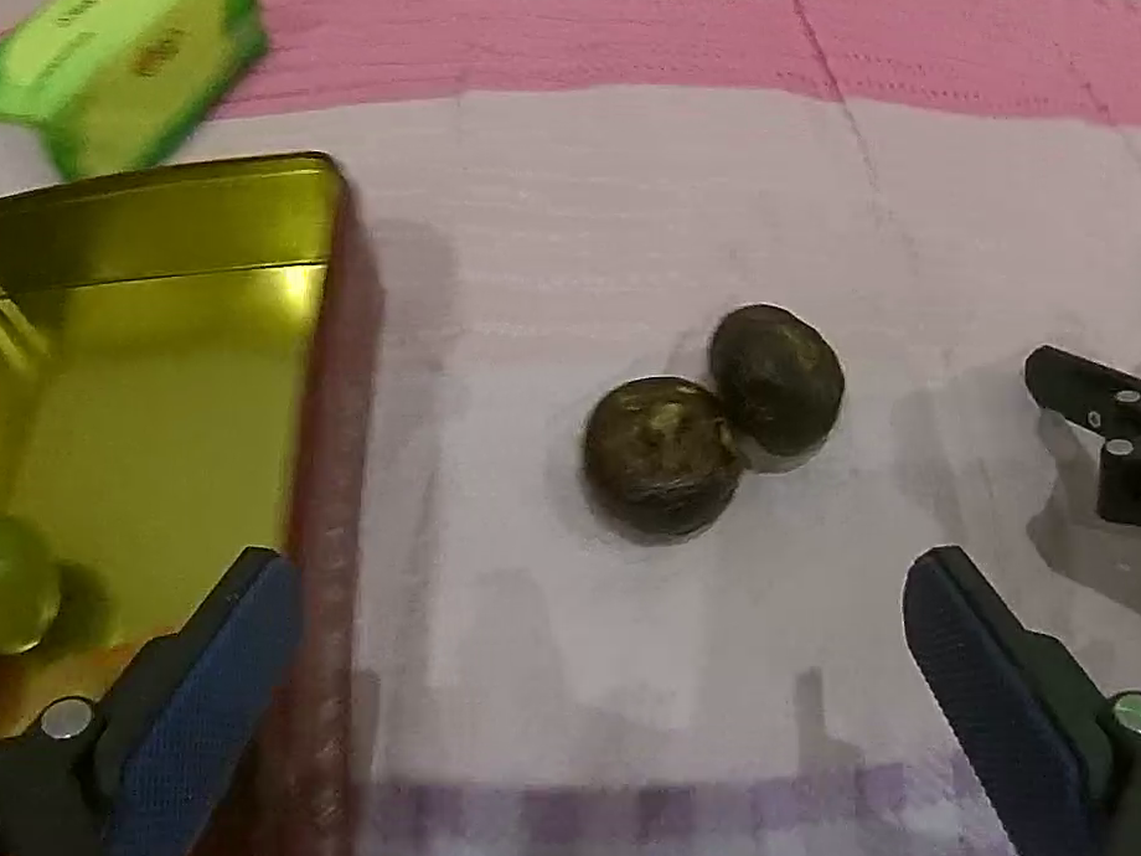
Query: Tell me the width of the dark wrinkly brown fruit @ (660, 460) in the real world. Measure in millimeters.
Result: 36 mm
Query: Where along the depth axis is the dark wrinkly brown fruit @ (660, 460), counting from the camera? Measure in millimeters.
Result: 175 mm
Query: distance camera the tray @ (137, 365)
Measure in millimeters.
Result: 214 mm
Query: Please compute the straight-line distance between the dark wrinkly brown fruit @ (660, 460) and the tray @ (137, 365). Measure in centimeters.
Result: 16.9 cm
